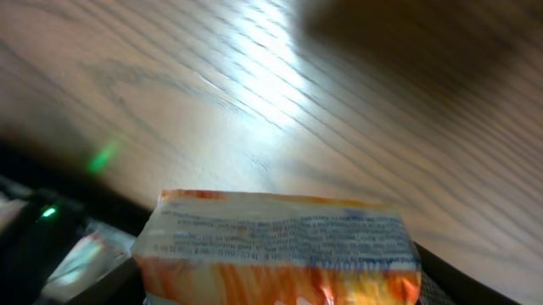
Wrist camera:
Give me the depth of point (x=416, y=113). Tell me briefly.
Depth: 122 mm.

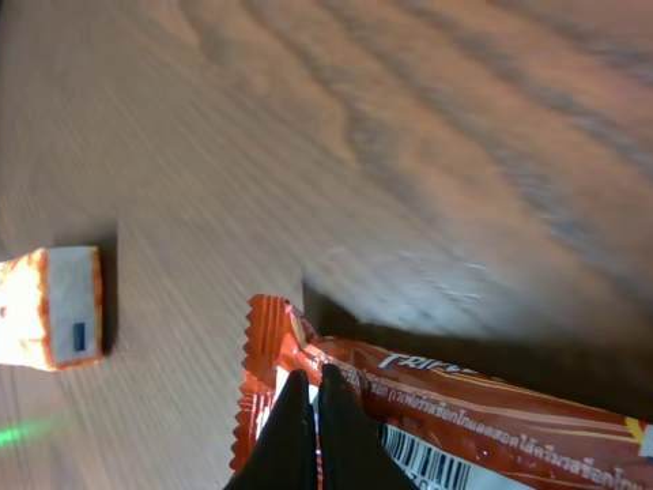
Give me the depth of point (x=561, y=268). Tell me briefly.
Depth: 86 mm.

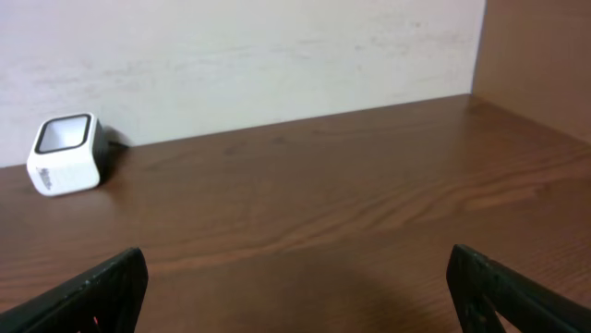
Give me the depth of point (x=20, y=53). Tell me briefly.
Depth: 480 mm.

